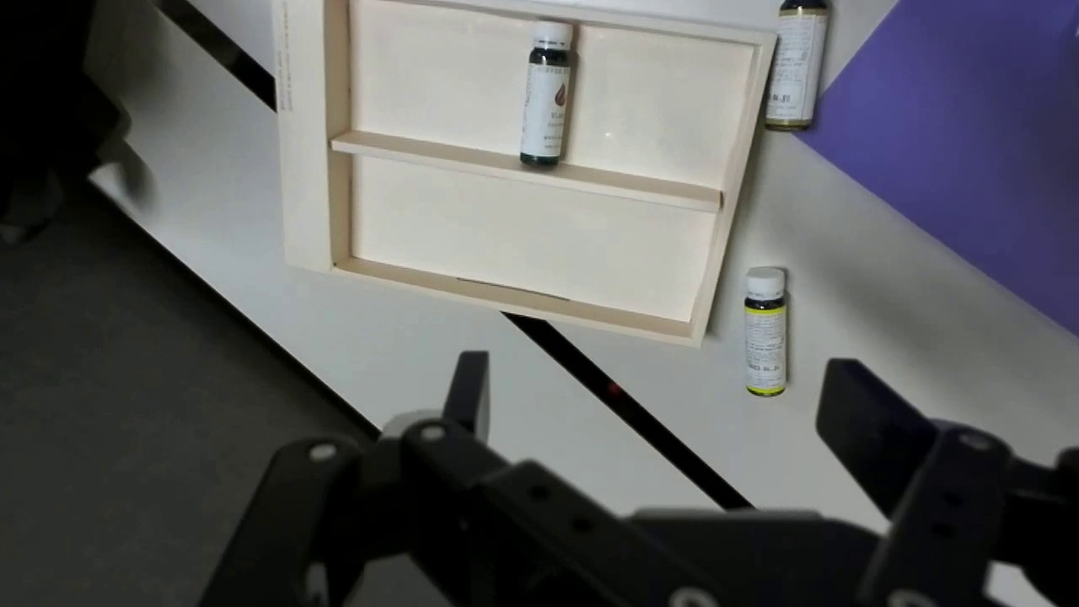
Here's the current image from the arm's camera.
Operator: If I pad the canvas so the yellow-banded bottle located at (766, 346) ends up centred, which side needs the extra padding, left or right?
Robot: right
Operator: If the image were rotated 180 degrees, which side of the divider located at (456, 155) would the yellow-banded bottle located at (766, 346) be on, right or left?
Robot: left
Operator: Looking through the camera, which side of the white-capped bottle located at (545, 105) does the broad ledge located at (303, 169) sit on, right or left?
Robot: left
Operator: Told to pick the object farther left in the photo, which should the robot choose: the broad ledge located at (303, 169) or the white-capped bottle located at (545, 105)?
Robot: the broad ledge
